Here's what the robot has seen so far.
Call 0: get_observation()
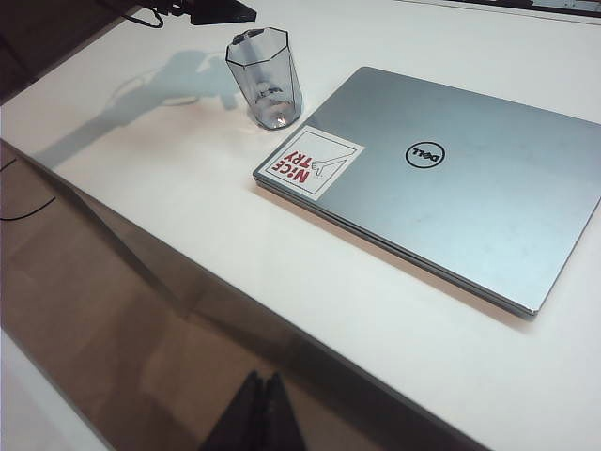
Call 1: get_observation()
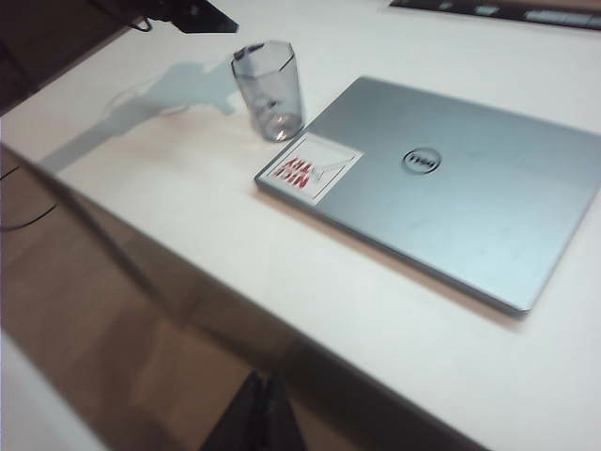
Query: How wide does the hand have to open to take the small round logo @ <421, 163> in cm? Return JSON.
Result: {"answer_cm": 4.1}
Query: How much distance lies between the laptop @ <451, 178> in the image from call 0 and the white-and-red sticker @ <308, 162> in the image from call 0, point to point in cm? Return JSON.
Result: {"answer_cm": 15.7}
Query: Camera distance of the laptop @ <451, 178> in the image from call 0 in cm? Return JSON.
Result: {"answer_cm": 42.8}
